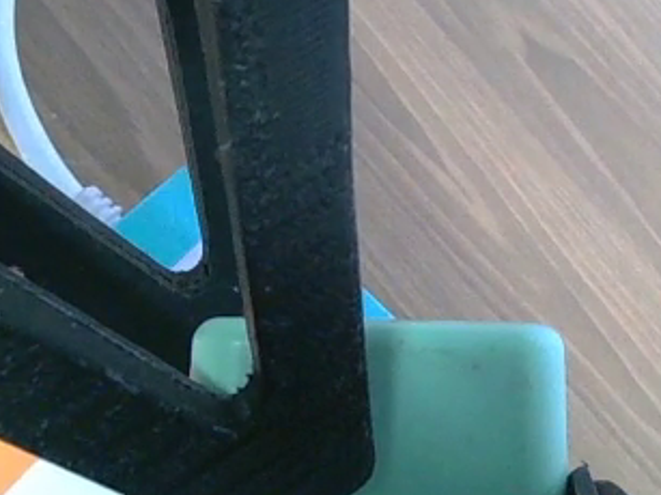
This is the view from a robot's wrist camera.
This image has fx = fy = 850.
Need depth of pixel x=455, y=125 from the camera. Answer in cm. around 25.8 cm
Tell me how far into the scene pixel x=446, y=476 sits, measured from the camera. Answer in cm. around 8.4 cm
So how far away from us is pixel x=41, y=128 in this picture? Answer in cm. around 19.6 cm
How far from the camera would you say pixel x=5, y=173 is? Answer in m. around 0.094 m
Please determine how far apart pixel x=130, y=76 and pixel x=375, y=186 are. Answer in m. around 0.072 m
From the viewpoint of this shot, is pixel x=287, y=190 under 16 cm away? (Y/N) Y
